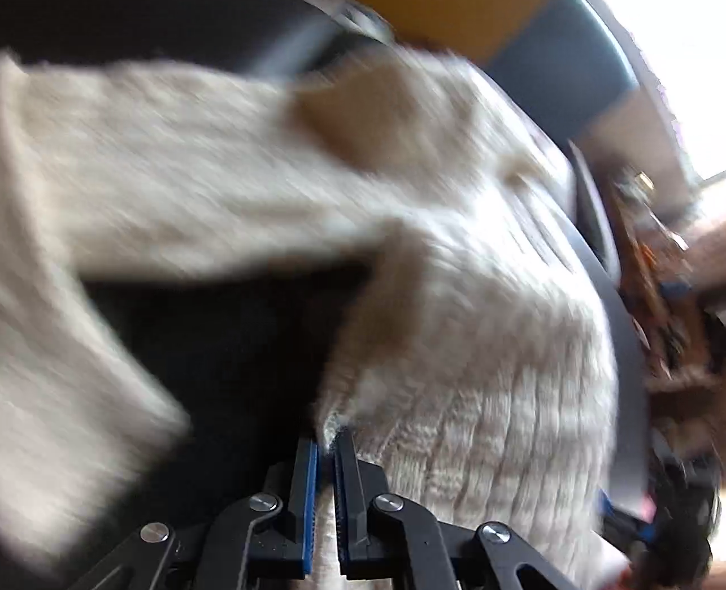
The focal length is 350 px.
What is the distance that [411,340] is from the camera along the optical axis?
136 millimetres

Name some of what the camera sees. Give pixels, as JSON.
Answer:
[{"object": "cream knitted sweater", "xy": [473, 297]}, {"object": "black leather seat", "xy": [230, 342]}, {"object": "bright window", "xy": [699, 60]}]

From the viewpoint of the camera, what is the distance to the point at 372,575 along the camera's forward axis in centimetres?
6.0

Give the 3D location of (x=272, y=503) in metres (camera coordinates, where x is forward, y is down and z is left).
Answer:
(0.072, 0.050, 0.021)

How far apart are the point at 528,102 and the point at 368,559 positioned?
1028mm

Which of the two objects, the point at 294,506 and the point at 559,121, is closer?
the point at 294,506

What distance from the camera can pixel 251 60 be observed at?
0.674 ft

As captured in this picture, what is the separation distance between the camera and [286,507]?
0.073 m

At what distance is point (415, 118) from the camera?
193 millimetres

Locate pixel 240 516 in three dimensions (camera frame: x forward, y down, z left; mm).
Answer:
(65, 51, 27)

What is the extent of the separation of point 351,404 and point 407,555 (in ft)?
0.226

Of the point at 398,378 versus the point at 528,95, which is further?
the point at 528,95

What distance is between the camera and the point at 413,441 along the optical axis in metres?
0.136

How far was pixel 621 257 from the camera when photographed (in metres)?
1.037

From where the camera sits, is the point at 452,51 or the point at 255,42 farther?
the point at 452,51

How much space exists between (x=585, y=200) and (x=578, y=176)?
0.096 meters

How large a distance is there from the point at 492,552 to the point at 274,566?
0.048 metres

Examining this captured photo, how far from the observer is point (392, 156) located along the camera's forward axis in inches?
7.54
